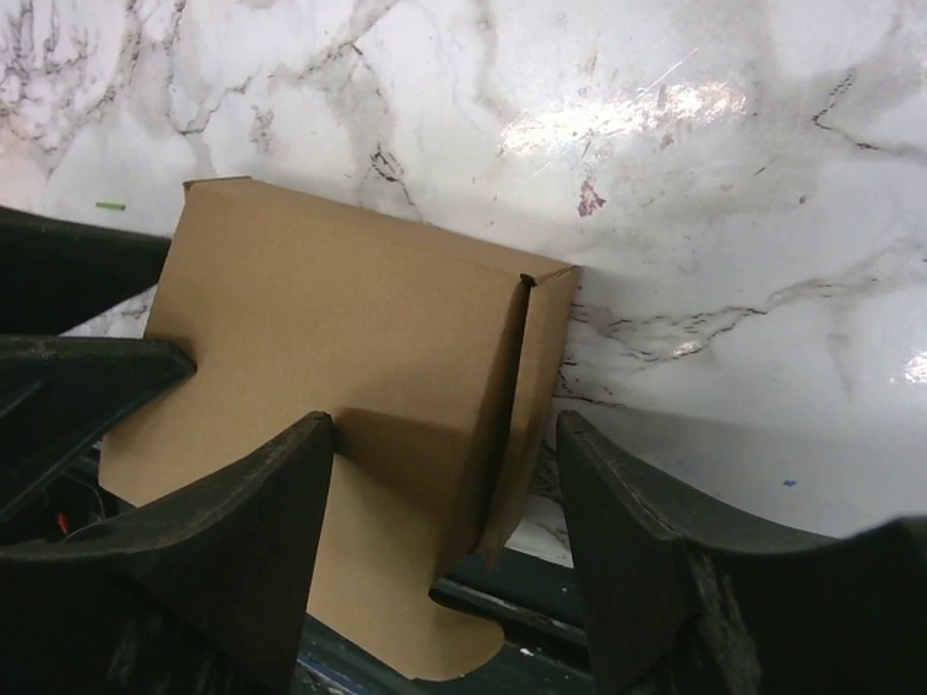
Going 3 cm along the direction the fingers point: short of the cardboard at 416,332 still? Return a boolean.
false
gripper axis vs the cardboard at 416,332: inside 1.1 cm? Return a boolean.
false
